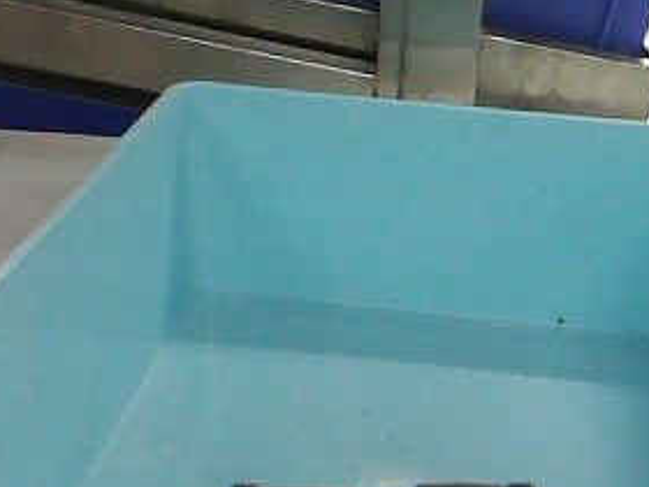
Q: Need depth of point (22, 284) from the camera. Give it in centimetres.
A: 35.5 cm.
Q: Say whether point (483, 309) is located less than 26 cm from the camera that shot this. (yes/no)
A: No.
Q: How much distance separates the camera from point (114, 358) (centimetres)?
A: 44.2 cm.
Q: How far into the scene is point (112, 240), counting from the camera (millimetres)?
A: 433 mm.
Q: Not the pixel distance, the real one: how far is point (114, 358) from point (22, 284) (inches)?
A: 3.7 in.
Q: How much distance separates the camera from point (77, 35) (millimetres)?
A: 737 mm.
